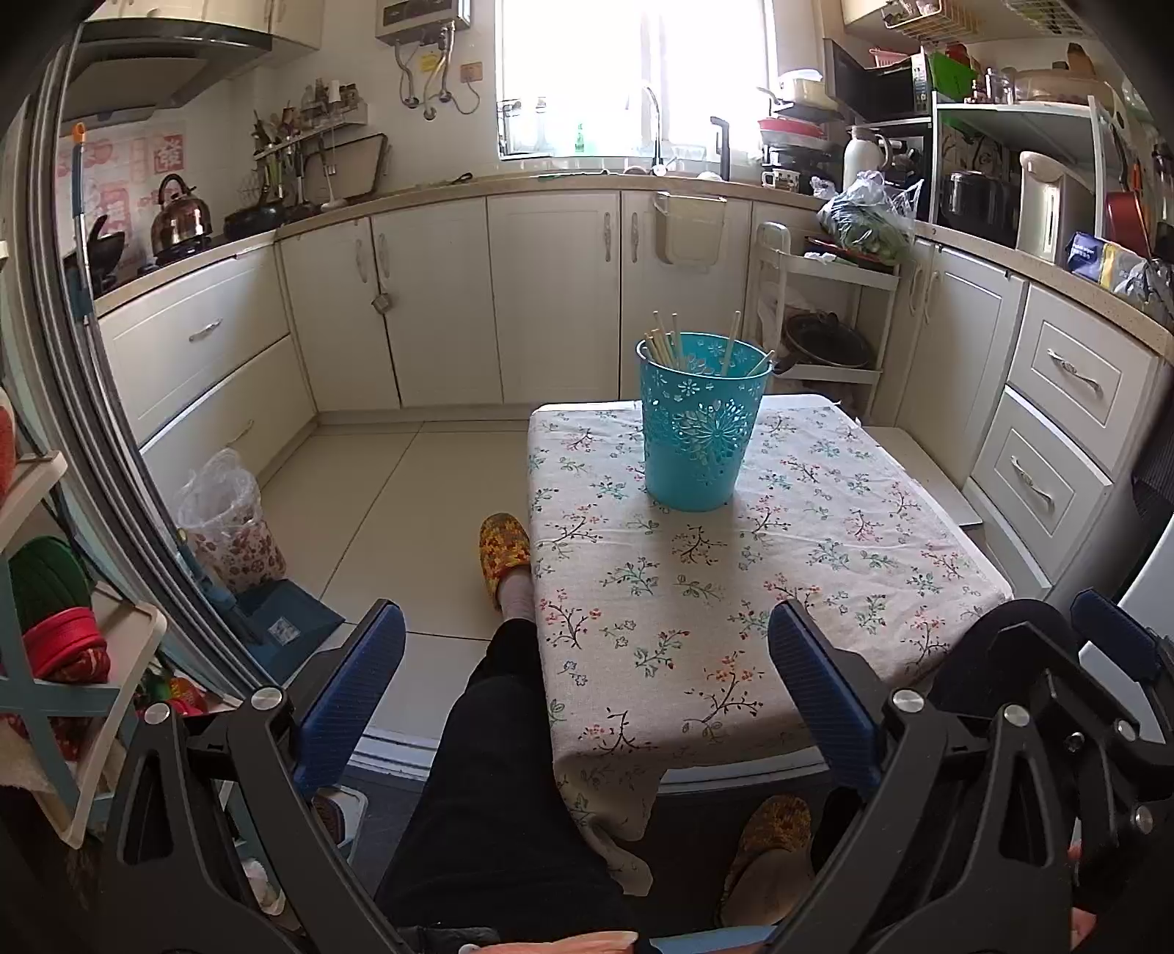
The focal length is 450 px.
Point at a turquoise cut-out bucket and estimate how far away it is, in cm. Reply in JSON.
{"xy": [701, 426], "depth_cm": 40.7}
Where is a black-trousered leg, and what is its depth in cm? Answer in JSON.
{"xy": [500, 771], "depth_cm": 27.9}
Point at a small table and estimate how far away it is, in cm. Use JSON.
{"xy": [918, 558], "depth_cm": 38.4}
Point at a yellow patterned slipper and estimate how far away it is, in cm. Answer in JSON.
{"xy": [505, 555], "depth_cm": 84.7}
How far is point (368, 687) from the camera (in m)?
0.088
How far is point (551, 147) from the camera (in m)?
1.420
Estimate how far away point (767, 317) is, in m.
1.108
